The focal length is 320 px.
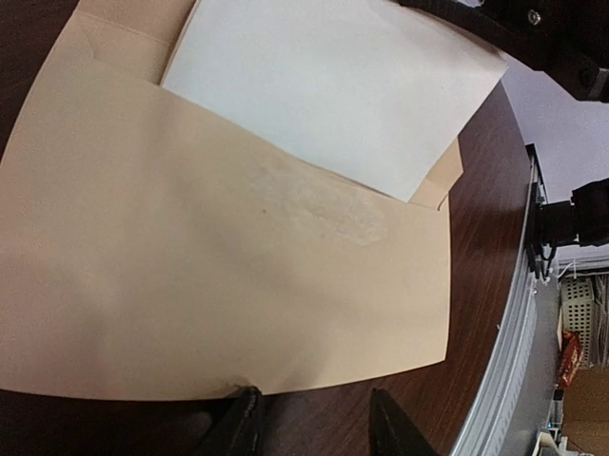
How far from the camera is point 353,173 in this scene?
139 mm

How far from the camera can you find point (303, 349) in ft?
0.365

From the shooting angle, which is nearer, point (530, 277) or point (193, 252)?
point (193, 252)

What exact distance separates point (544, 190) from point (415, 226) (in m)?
0.596

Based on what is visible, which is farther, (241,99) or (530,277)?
(530,277)

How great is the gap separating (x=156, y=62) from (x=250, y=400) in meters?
0.109

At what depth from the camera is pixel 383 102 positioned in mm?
123

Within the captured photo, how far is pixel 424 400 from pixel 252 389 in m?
0.122

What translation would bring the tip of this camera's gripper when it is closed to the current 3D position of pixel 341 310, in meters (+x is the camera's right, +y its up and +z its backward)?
(0.010, 0.024, -0.033)

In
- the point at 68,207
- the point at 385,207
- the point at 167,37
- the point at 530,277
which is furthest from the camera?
the point at 530,277

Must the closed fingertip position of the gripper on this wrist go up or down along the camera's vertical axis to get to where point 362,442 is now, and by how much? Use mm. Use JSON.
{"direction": "down", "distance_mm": 41}

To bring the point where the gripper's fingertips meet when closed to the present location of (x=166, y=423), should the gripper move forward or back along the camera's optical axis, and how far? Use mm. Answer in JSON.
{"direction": "back", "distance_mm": 17}

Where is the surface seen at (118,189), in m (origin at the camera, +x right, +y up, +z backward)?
(-0.053, 0.013, -0.077)

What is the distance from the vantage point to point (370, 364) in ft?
0.440

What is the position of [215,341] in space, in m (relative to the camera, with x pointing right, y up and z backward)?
(-0.029, -0.031, -0.090)

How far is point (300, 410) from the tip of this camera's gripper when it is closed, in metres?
0.019

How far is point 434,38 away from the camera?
0.105 m

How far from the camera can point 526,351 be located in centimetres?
32.5

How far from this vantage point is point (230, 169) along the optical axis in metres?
0.101

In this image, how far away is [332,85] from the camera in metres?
0.112

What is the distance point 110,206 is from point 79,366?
4.4 cm

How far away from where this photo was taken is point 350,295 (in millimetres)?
131

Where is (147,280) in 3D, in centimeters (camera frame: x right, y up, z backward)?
(-4.6, -1.2, -8.0)

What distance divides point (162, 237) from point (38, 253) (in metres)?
0.036

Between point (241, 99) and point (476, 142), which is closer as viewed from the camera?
point (241, 99)

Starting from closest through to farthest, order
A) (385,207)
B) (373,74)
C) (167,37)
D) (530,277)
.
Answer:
(167,37) → (373,74) → (385,207) → (530,277)

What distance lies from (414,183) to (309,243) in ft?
0.243
